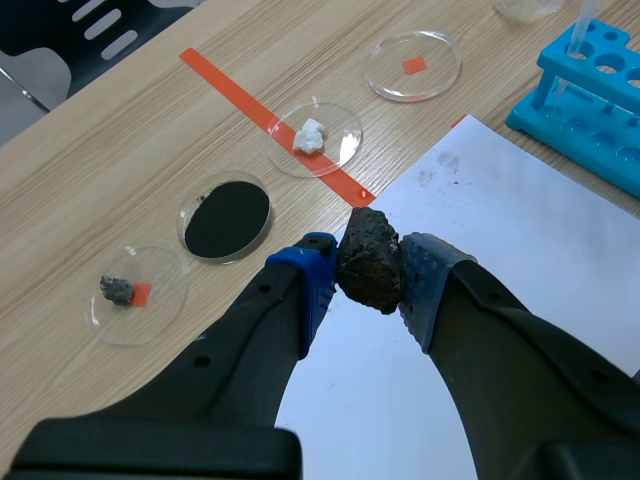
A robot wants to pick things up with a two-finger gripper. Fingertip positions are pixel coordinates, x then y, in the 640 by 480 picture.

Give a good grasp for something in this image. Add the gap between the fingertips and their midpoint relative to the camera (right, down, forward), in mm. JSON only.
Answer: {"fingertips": [[291, 134], [334, 146]], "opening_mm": 47, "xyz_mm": [-11, -100, 368]}

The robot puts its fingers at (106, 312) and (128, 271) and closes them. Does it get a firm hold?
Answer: Yes

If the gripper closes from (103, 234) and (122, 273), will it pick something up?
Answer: No

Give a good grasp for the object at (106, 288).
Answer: [[109, 315], [137, 271]]

